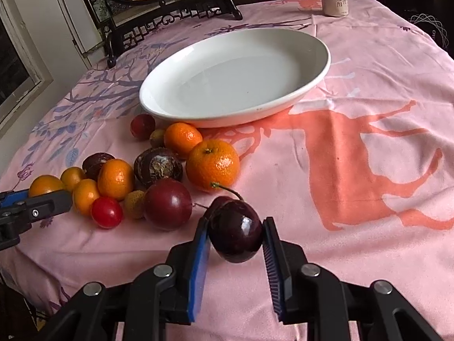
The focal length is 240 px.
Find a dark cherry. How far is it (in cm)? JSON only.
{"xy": [235, 227], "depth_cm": 10.4}
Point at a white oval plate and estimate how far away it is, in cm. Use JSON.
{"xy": [237, 77], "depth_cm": 31.5}
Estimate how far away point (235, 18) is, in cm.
57.2
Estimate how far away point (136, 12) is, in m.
1.218
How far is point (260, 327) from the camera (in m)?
0.116
